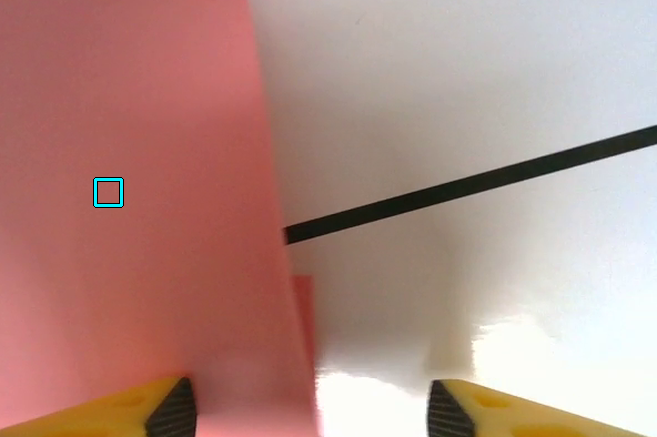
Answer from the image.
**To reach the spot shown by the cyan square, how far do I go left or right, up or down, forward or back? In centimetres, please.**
4.5cm left; 3.9cm up; 2.2cm forward

